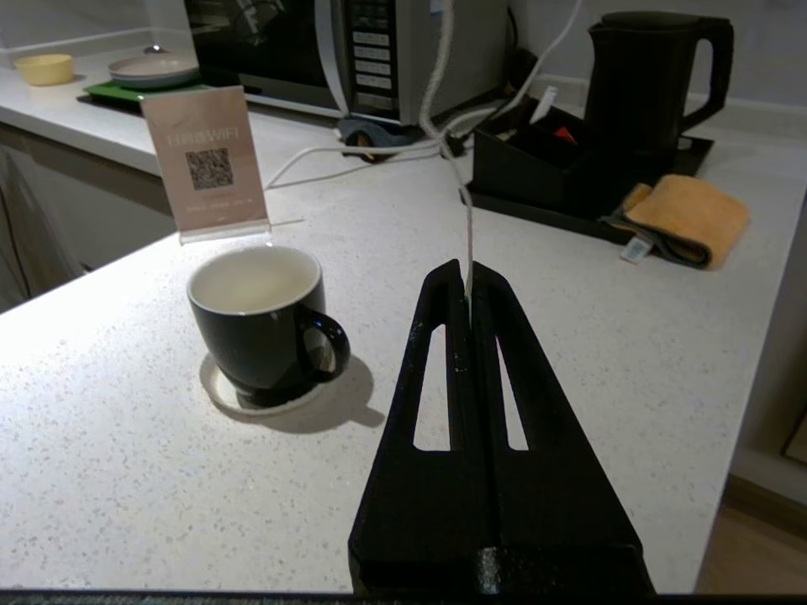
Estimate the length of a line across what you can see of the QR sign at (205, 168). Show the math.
Actual span ≈ 4.2 cm
Edge pixels: (190, 171), (230, 165)
Apparent span = √((230 − 190)² + (171 − 165)²) = 40 px
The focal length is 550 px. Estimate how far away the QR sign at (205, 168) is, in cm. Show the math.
Depth = focal length × actual span ÷ apparent span = 550 × 4.2 ÷ 40 = 57.8 cm
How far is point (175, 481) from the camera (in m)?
0.356
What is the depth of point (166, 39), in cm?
155.0
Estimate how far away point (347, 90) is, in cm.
83.6
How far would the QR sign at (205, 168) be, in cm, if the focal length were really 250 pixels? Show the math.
Depth = focal length × actual span ÷ apparent span = 250 × 4.2 ÷ 40 = 26.2 cm
